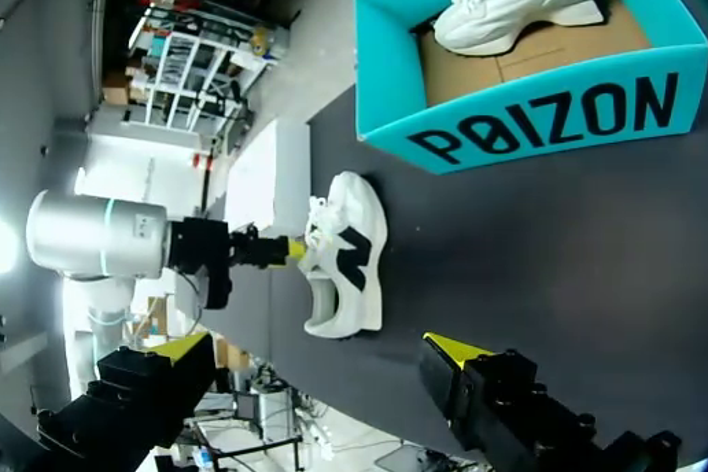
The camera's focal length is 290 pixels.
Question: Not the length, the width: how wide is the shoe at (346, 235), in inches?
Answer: approx. 4.7 in

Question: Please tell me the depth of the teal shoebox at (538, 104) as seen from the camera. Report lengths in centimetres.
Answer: approx. 17.9 cm

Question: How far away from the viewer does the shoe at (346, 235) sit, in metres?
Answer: approx. 0.468 m

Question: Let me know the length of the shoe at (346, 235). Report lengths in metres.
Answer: approx. 0.283 m

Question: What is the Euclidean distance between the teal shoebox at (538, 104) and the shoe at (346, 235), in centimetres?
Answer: approx. 34.2 cm

